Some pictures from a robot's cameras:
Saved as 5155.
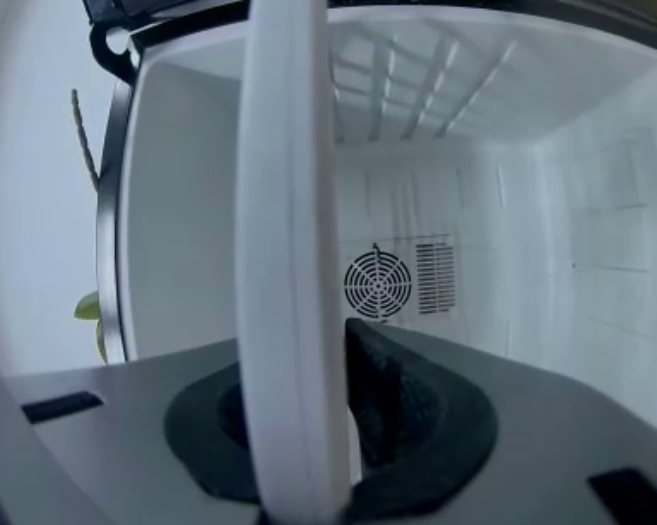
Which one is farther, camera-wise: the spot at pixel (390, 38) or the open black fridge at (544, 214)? open black fridge at (544, 214)
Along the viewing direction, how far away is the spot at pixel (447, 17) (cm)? 8.8
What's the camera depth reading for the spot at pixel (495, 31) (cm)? 9.1
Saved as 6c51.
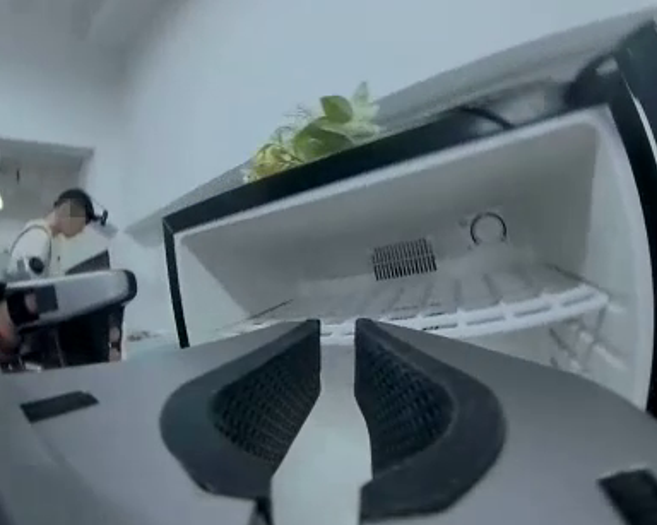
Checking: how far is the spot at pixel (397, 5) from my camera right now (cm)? 46.9
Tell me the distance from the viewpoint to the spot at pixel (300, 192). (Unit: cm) 18.1
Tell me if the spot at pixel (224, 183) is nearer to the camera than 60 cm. Nope
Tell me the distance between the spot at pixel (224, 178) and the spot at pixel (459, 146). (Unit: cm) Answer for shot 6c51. 99.2
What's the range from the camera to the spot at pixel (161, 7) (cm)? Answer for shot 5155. 8.1
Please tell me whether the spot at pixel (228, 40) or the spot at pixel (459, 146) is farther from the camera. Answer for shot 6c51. spot at pixel (228, 40)
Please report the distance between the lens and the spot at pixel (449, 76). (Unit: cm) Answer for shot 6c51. 47.7
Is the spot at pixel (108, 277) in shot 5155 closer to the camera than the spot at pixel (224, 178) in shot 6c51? Yep
